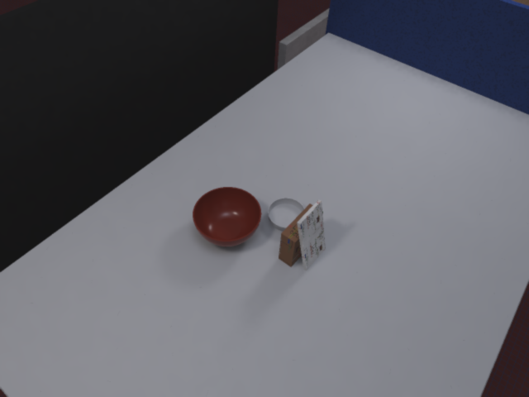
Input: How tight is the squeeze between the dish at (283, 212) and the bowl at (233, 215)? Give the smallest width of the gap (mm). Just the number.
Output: 29
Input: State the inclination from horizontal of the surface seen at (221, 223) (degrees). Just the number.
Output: 2
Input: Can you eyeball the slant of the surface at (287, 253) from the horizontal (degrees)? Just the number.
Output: 90
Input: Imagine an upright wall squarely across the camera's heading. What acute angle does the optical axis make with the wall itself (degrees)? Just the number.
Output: 39
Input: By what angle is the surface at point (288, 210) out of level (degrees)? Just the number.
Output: 0
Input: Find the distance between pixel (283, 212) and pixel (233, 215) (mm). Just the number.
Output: 110
